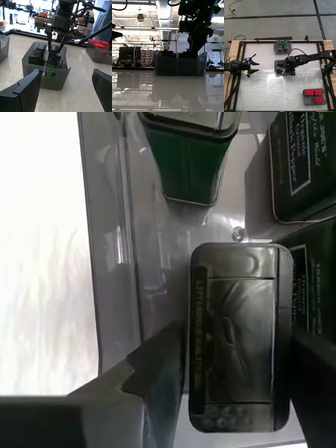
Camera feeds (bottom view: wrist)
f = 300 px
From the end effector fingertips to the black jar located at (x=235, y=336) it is 1.5 centimeters.
